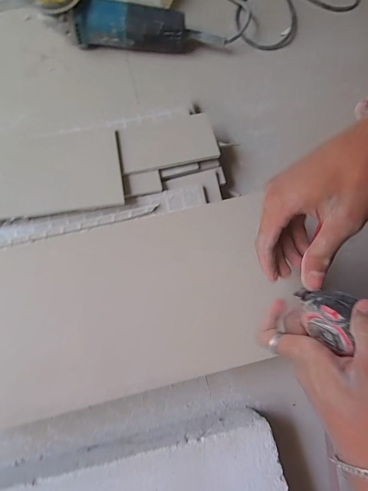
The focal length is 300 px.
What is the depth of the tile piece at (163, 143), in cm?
45.0
